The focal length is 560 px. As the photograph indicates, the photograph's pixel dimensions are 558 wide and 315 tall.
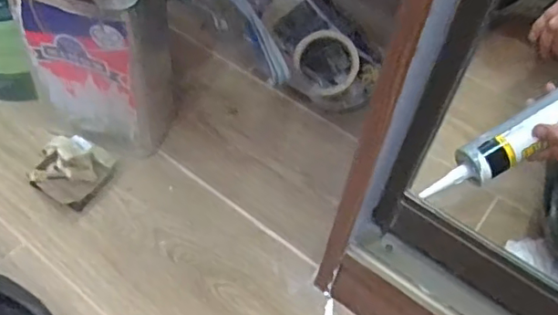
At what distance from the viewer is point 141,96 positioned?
0.66 m

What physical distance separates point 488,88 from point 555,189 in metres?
0.27

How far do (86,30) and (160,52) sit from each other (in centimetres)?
10.7

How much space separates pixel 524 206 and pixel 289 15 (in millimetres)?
434

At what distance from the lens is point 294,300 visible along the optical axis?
0.64 metres

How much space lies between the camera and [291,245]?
69.2cm

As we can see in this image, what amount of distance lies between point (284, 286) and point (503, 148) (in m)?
0.30

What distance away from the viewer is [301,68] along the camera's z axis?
0.83 metres

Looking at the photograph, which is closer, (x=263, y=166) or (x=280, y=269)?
(x=280, y=269)

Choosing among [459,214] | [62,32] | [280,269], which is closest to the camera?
[62,32]

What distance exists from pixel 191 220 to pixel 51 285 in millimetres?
173

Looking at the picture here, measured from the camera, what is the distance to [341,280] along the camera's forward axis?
0.61 m

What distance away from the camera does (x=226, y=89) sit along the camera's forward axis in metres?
0.83

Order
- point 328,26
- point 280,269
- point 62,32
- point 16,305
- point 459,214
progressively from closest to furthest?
point 16,305
point 62,32
point 280,269
point 459,214
point 328,26

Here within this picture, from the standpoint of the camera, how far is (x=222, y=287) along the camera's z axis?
0.65 meters

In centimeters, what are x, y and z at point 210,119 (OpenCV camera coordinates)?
(-9.8, -5.5, 79.9)

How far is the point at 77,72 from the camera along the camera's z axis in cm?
64.4

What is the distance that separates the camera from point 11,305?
530mm

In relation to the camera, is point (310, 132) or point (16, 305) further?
point (310, 132)

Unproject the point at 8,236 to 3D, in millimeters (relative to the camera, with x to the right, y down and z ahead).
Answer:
(-319, 94, 657)

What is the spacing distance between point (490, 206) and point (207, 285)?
39.0 centimetres

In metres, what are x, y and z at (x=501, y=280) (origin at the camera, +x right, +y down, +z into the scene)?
(0.213, 0.118, 0.542)

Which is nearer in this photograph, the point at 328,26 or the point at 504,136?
the point at 504,136
